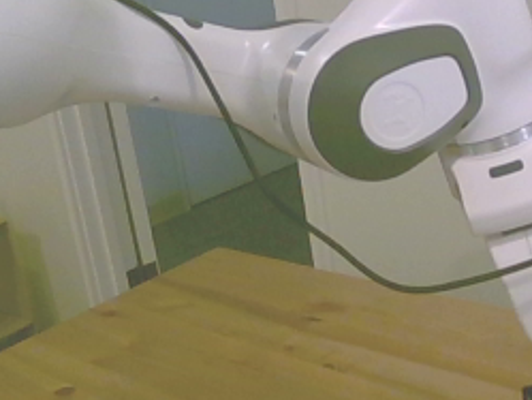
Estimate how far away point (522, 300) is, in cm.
51.0
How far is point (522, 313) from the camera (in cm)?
51.2
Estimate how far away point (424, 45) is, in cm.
48.2
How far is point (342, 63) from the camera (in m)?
0.475
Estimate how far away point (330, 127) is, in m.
0.477
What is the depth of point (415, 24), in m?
0.492
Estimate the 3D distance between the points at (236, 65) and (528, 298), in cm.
24.4
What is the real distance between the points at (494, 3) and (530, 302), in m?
0.182
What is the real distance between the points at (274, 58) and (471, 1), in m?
0.132
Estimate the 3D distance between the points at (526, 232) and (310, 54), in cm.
16.8
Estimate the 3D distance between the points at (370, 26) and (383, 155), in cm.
7.5
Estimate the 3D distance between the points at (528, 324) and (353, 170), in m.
0.144
